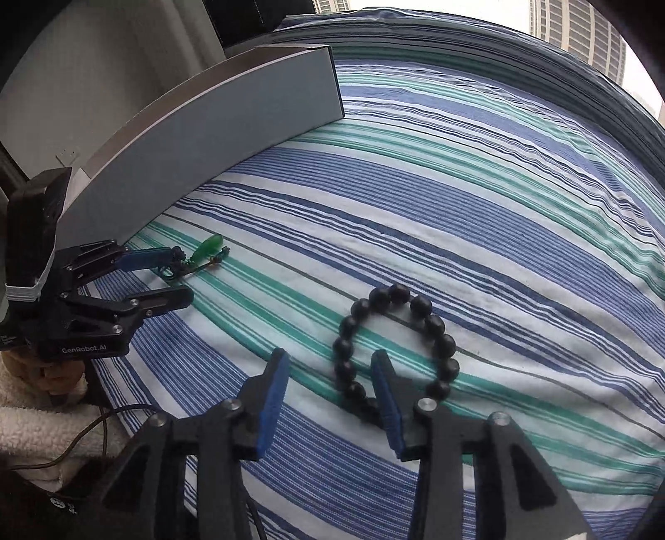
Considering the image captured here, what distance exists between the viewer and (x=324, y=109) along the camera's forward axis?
0.806ft

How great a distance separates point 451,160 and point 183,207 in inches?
11.22

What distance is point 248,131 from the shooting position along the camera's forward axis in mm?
232

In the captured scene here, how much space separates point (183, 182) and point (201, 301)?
0.16 meters

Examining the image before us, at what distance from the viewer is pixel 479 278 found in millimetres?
145

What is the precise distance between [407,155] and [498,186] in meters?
0.09

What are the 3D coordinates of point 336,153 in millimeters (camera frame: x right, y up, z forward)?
(8, 133, 230)

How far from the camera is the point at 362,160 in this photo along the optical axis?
21.8 centimetres

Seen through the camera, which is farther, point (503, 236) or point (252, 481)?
point (503, 236)

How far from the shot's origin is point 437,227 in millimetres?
169

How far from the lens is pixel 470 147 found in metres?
0.20

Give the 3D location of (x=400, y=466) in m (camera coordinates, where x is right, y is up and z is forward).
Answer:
(0.038, -0.096, 0.108)

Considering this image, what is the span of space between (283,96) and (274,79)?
2.3cm

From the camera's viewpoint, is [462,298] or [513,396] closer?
[513,396]

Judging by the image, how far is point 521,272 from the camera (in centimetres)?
13.9

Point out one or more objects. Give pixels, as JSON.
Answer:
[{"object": "fleecy white sleeve", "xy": [37, 415]}, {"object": "black bead bracelet", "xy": [395, 344]}]

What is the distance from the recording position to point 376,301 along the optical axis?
0.490 ft

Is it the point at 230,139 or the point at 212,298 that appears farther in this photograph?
the point at 230,139
